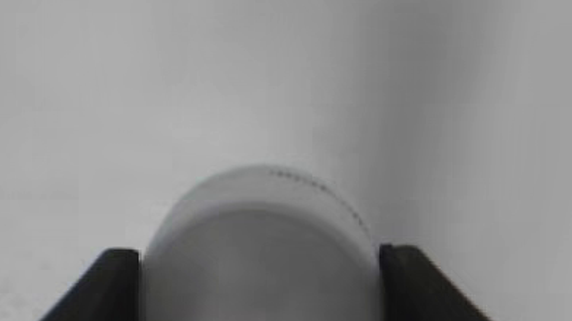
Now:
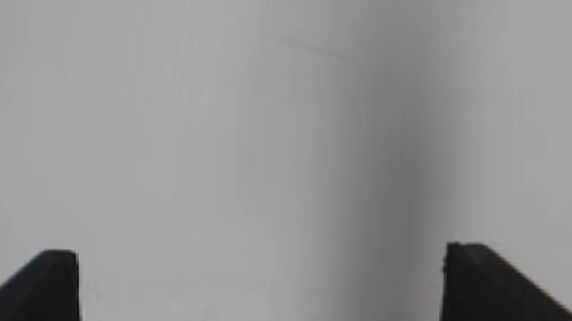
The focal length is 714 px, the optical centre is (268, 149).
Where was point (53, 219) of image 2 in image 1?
[27, 120]
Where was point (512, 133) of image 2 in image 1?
out of view
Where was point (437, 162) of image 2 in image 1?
[547, 79]
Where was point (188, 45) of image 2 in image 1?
out of view
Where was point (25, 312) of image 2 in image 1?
on the gripper
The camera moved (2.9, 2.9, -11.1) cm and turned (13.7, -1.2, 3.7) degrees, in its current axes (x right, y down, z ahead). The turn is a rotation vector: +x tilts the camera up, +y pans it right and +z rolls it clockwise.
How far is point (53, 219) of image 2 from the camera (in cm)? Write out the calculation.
Same point in image 1: (27, 120)
Lens distortion: small
Without the rotation = (27, 120) rotated by (-13.7, 1.2, -3.7) degrees = (43, 308)
Shift in y = 308 - 219 = 89 px
Pixels from centre = 308 - 149 = 159 px
Depth = (focal length * move down - pixels from centre * move ahead) / shift = (714 * 2.9 - 159 * (-11.1)) / 89 = (2070.6 - (-1764.9)) / 89 = 3835.5 / 89 = 43.1 cm
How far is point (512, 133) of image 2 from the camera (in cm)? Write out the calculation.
Same point in image 1: out of view, so can't triangulate
Depth ~ 42.0 cm
